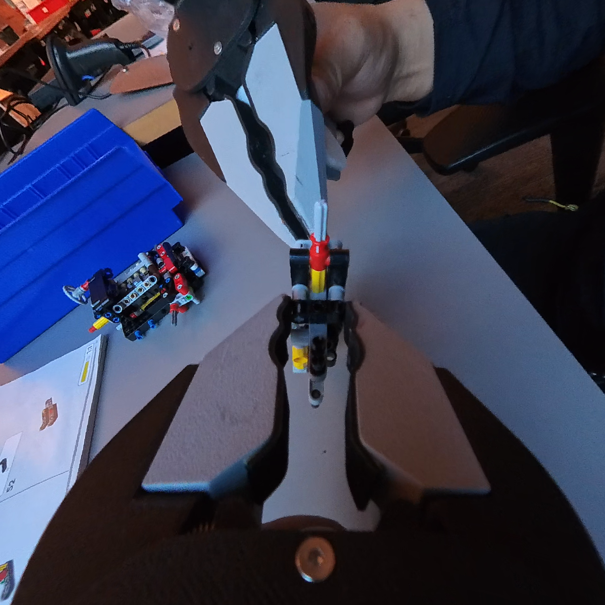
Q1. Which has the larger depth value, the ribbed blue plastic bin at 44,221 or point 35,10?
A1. Point 35,10

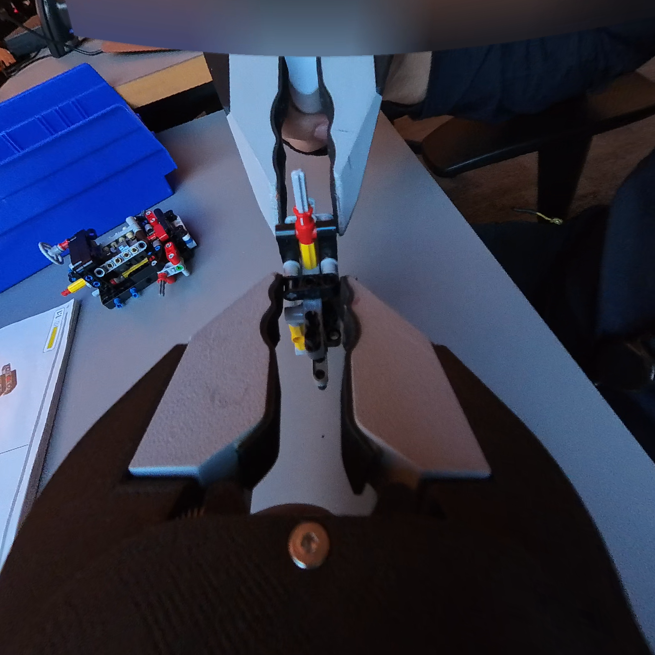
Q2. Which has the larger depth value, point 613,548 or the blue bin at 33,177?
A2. The blue bin at 33,177

